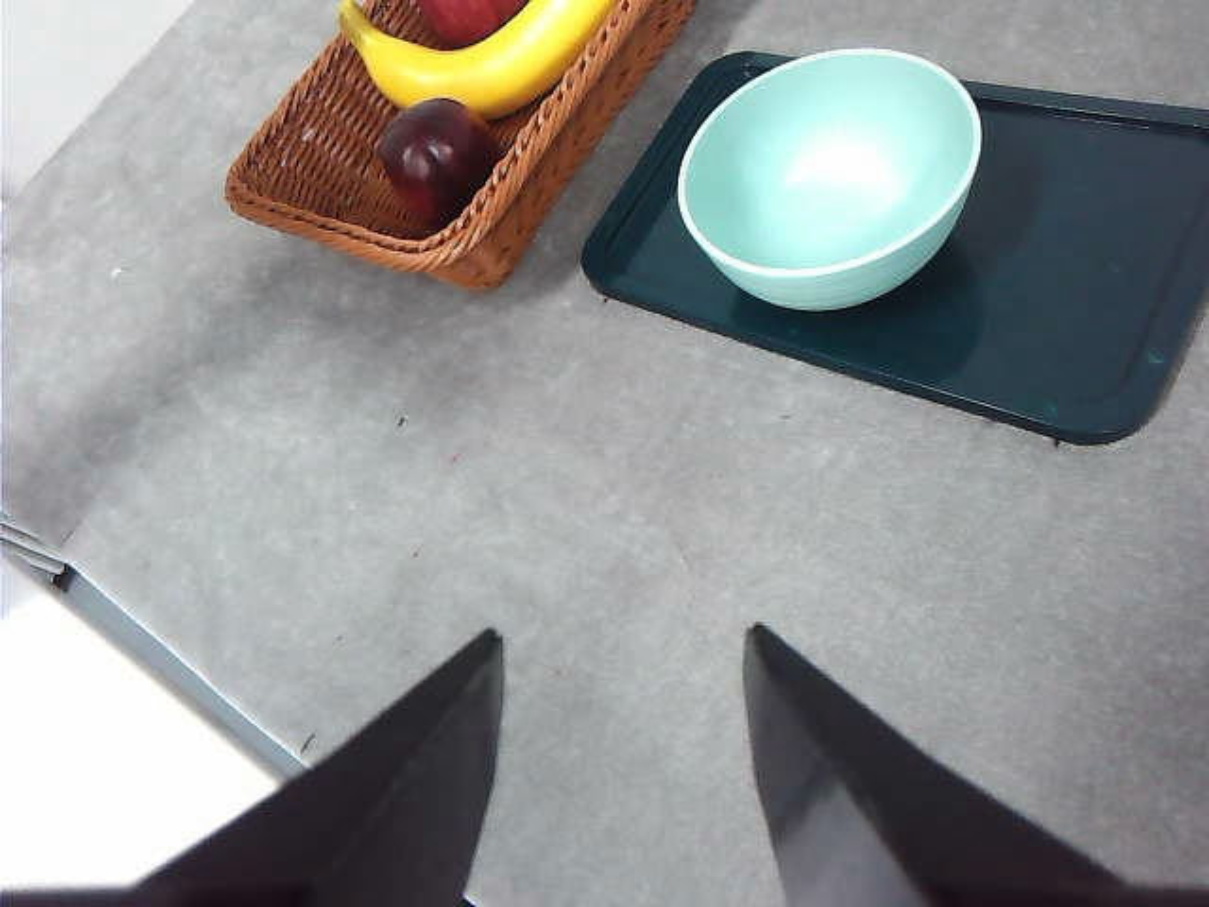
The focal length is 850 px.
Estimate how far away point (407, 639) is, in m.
0.378
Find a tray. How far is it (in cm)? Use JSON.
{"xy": [1077, 284], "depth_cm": 34.5}
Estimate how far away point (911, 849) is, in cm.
7.0
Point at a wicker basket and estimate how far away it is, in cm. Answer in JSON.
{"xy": [318, 150], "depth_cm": 51.4}
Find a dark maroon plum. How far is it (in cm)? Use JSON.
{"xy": [437, 155], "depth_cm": 43.8}
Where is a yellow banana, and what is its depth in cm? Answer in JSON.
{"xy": [495, 63], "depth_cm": 46.9}
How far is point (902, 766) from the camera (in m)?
0.083
